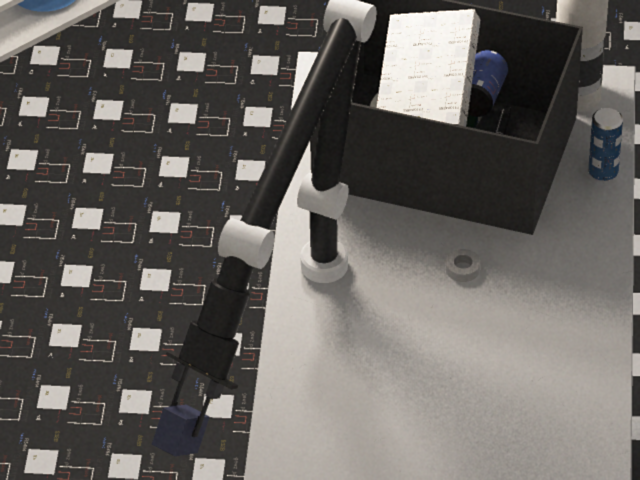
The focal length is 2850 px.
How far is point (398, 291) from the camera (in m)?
4.808
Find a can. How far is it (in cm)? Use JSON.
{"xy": [486, 82], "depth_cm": 489.3}
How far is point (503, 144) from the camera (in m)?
4.757
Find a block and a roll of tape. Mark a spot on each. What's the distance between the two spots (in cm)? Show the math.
Block: pixel (179, 430), depth ~ 437.5 cm
Roll of tape: pixel (461, 272), depth ~ 480.9 cm
Gap in the image plane ~ 51.2 cm
Depth gap = 480.9 - 437.5 = 43.4 cm
Distance = sqrt(gap in the image plane**2 + depth gap**2) = sqrt(51.2**2 + 43.4**2) = 67.1 cm
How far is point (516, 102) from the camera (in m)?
5.099
